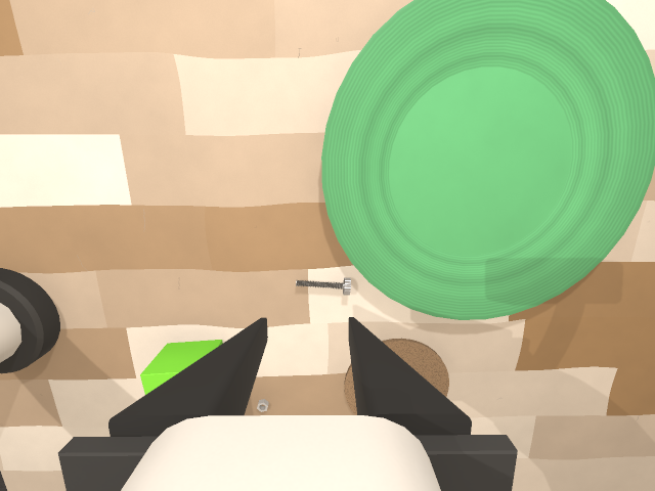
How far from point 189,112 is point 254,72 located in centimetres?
5.6

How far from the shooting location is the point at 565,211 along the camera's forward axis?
24.9 cm

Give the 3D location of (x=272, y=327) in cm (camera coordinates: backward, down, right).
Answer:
(-27.9, 7.3, -4.9)

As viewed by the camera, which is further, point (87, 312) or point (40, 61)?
point (87, 312)

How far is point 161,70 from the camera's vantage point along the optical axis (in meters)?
0.225

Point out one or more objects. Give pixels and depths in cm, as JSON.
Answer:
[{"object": "nut", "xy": [261, 403], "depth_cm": 29.3}, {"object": "plate", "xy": [489, 151], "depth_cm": 23.9}, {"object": "bolt", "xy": [326, 284], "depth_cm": 25.9}]

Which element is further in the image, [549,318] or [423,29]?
[549,318]

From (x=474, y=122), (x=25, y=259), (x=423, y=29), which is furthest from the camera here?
(x=25, y=259)

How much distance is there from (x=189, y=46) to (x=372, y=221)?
0.181 metres

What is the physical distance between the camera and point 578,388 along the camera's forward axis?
0.985 feet

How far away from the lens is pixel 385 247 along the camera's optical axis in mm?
249

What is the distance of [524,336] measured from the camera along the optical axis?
0.285 metres

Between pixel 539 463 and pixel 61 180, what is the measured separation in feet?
1.688

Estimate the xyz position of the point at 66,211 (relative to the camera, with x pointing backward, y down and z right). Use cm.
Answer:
(-25.0, -2.7, -20.9)

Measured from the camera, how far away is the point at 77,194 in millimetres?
247

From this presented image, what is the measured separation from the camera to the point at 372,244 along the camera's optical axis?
0.247m

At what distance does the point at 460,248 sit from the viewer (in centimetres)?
25.8

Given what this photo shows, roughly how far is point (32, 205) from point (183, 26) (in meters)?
0.183
